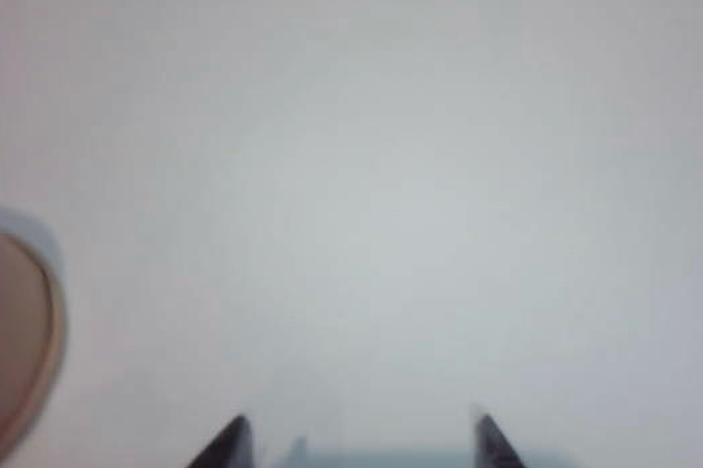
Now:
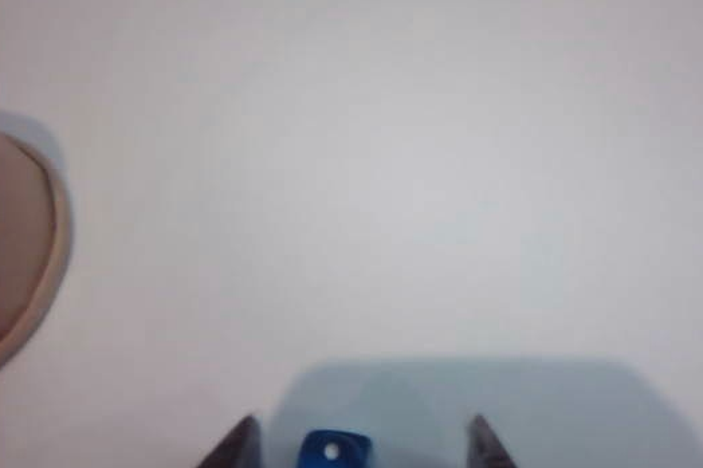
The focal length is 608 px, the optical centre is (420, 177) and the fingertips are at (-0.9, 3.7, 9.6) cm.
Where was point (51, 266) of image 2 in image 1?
[46, 370]
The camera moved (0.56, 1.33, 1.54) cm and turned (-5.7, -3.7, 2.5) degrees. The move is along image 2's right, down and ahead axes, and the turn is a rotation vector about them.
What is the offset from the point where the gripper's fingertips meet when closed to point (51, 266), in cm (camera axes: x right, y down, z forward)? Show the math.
Same point in image 1: (46, 370)
Lens distortion: small
Corrected for the turn = (46, 370) rotated by (5.7, 3.7, -2.5) degrees = (114, 314)
Shift in x = 114 − 51 = 63 px
Pixels from centre = 114 − 420 = -306 px
Depth = (focal length × move right − pixels from centre × move ahead) / shift = (608 × 0.56 − (-306) × 1.54) / 63 = (340.48 − (-471.24)) / 63 = 811.72 / 63 = 12.9 cm
Right of the camera = (x − centre x) × depth / focal length = (51 − 420) × 12.9 / 608 = -7.8 cm
Down from the camera = (y − centre y) × depth / focal length = (266 − 177) × 12.9 / 608 = 1.9 cm
Offset = (right, down, depth) − fingertips = (-7.8, 1.9, 12.9) − (-0.9, 3.7, 9.6) = (-6.9, -1.8, 3.3) cm
Would the fingertips close on that exact spot? no
